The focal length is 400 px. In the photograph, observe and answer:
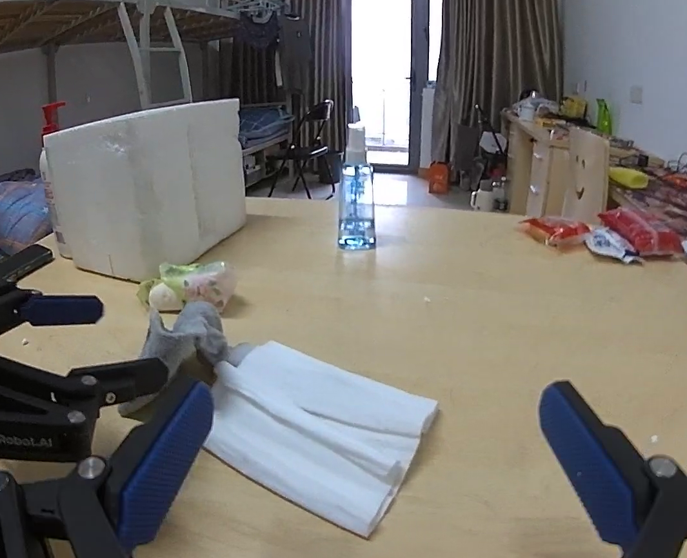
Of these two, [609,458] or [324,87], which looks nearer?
[609,458]

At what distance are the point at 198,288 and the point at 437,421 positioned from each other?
0.199m

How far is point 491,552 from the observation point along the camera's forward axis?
13.1cm

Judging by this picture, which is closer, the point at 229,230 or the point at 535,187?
the point at 229,230

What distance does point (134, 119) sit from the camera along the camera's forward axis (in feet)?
0.920

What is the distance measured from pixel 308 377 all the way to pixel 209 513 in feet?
0.313

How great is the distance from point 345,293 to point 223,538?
224mm

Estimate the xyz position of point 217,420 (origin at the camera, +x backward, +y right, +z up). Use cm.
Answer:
(-19.6, -6.9, -7.6)

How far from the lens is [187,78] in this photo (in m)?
1.819

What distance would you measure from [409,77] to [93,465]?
386.4 cm

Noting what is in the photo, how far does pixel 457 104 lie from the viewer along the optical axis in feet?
10.095

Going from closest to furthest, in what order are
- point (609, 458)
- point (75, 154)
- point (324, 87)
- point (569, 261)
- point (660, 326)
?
point (609, 458), point (660, 326), point (75, 154), point (569, 261), point (324, 87)

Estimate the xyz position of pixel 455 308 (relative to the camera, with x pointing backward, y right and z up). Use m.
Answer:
(-0.304, 0.088, -0.024)

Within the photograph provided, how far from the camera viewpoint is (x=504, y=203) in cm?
250.4

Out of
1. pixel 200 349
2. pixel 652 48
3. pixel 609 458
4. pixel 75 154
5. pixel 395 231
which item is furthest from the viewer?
pixel 652 48

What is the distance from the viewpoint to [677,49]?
94.5 centimetres

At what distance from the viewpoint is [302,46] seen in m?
3.118

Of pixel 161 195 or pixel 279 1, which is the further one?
pixel 279 1

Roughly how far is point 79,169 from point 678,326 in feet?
1.909

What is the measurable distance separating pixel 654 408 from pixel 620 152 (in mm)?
1541

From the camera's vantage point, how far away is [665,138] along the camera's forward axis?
1.168 meters

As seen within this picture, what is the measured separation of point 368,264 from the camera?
0.380 m

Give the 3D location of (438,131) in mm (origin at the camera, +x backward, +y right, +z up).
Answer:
(-3309, 843, 1321)
